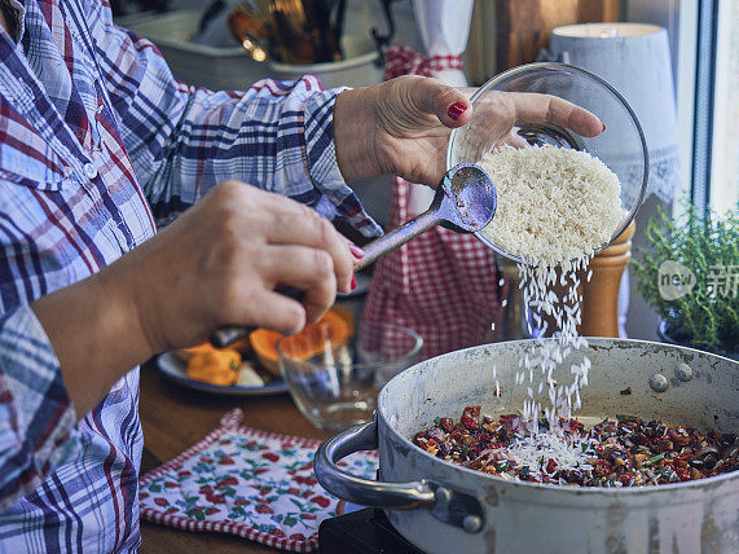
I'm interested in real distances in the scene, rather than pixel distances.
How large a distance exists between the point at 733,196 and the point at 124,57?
974 mm

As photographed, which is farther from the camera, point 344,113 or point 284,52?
point 284,52

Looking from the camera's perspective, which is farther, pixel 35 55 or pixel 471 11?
pixel 471 11

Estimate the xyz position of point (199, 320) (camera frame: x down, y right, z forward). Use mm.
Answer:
(29, -113, 686)

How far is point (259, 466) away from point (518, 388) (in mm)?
433

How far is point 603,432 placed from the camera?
38.6 inches

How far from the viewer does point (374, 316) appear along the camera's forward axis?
71.2 inches

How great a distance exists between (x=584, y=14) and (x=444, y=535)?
1.12 meters

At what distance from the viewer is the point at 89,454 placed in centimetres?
85

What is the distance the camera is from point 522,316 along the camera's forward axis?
57.3 inches

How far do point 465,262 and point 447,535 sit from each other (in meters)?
1.02

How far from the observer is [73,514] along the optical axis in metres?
0.84

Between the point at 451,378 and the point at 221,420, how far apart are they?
587 millimetres

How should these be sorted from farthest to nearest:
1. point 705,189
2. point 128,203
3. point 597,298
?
point 705,189 → point 597,298 → point 128,203

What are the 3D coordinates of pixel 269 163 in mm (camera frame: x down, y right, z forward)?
(-129, -113, 1172)

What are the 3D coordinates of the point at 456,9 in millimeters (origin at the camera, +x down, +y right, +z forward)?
(-433, 141, 1645)

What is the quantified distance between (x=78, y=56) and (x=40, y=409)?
1.43 ft

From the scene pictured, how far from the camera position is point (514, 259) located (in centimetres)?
102

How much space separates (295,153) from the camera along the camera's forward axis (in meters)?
1.16

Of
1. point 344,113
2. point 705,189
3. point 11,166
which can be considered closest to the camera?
point 11,166

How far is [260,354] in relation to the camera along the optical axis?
1.61m

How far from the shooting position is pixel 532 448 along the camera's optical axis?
942mm

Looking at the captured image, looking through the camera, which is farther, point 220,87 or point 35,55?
point 220,87
